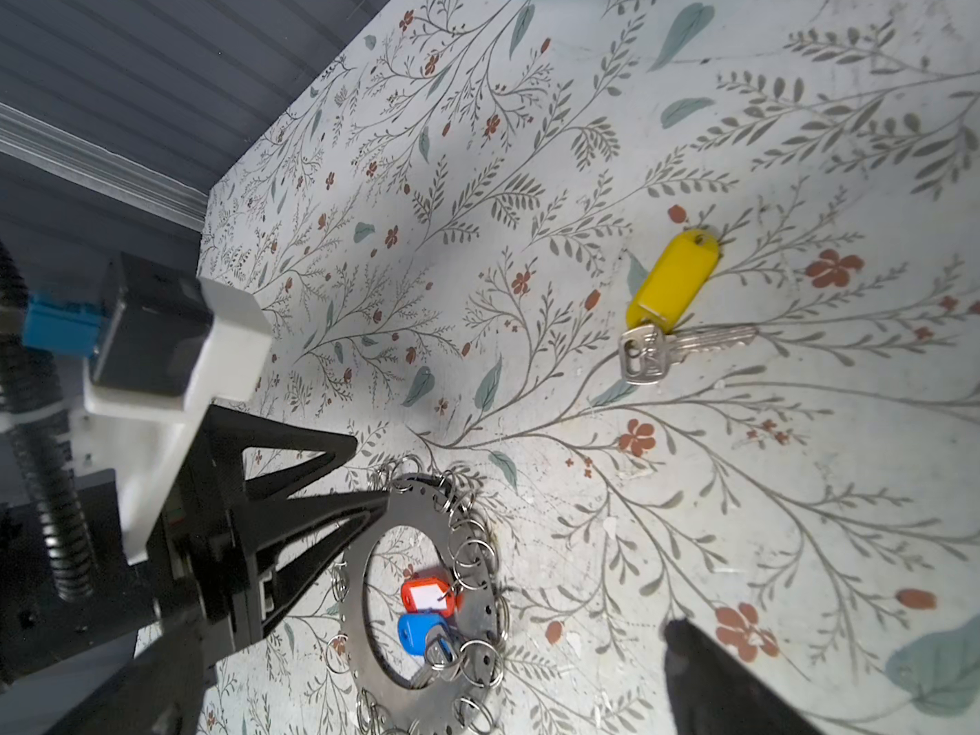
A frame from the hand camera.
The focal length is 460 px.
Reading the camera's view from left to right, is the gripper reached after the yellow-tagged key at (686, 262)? no
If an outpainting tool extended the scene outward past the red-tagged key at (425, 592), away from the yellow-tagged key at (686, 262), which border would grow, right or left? left
